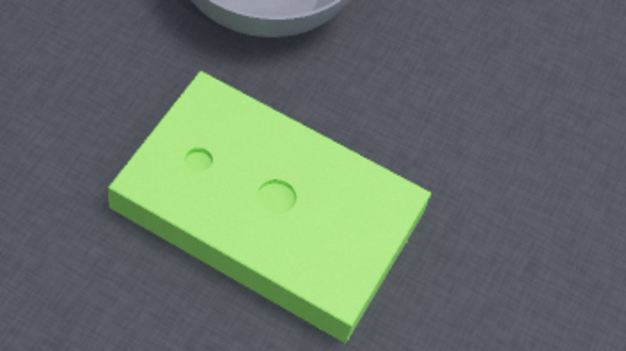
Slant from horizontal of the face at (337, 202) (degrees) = 0
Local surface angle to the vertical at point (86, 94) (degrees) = 90
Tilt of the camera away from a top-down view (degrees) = 33
